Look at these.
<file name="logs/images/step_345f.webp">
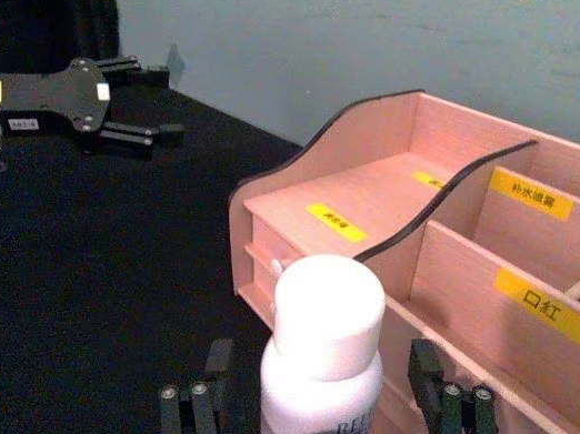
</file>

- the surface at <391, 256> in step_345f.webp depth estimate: 24.6 cm
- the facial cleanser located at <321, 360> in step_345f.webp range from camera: 13.2 cm
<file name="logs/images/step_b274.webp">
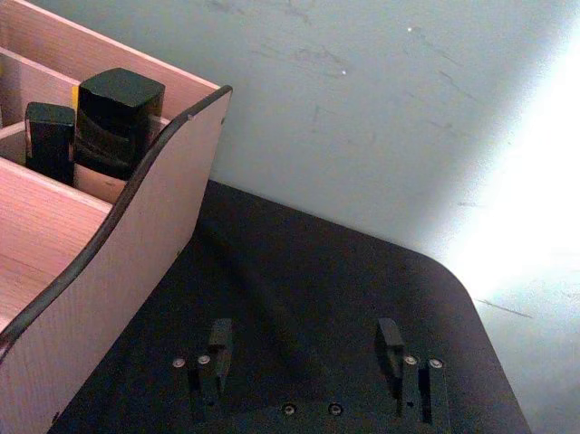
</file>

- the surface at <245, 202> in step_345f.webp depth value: 30.6 cm
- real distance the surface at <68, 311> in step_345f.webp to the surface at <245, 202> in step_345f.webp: 15.7 cm
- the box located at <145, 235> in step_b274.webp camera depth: 19.2 cm
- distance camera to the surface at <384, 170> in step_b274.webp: 37.6 cm
